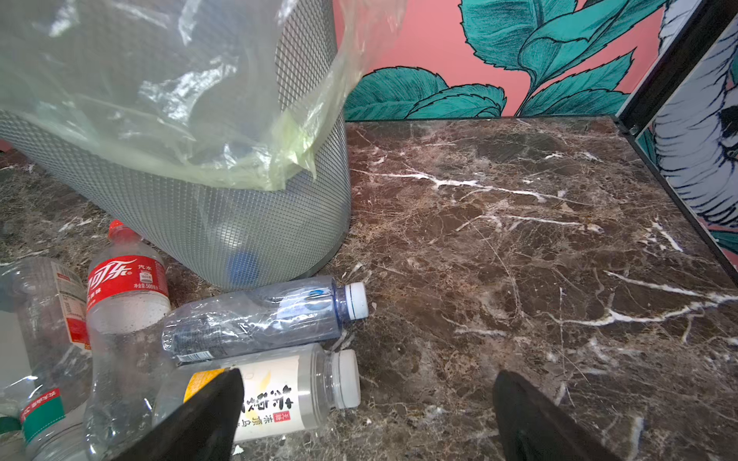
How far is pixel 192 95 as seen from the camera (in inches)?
4.32

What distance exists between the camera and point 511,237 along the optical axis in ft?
1.016

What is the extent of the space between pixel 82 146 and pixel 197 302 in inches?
6.53

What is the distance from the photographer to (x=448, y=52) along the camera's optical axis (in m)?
0.413

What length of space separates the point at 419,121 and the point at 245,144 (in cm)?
37.8

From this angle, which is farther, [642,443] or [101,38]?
[642,443]

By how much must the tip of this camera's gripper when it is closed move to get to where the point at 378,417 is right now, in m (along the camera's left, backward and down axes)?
(-0.012, -0.128, 0.093)

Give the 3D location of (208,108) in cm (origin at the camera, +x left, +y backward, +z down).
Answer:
(7.0, -11.6, -5.4)

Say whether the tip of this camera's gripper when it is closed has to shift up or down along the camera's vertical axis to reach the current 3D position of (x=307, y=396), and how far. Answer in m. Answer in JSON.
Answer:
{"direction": "down", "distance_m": 0.058}

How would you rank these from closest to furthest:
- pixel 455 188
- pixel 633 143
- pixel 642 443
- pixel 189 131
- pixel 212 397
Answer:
pixel 212 397 < pixel 189 131 < pixel 642 443 < pixel 455 188 < pixel 633 143

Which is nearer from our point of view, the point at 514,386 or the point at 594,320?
the point at 514,386

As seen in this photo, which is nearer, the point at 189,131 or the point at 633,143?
the point at 189,131

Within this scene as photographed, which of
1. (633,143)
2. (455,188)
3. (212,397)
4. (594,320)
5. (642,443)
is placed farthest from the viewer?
(633,143)

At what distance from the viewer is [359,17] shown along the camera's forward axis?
6.22 inches

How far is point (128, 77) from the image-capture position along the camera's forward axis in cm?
9.9

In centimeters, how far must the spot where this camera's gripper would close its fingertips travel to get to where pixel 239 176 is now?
11.9

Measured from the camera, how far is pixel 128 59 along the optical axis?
96 millimetres

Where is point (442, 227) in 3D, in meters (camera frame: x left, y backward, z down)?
(-0.096, -0.325, -0.012)

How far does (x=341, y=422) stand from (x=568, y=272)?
0.271 metres

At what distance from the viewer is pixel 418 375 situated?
237 millimetres

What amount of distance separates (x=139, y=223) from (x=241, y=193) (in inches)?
3.27

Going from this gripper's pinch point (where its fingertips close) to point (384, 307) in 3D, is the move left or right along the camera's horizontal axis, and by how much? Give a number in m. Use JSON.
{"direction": "right", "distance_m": 0.021}

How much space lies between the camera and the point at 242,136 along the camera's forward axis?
13.6 centimetres

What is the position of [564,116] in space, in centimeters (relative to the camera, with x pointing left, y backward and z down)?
(-36.1, -46.8, -20.7)

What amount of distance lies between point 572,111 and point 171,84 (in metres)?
0.592

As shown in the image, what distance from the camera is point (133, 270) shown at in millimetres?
260

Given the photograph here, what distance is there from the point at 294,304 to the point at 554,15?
50.0 cm
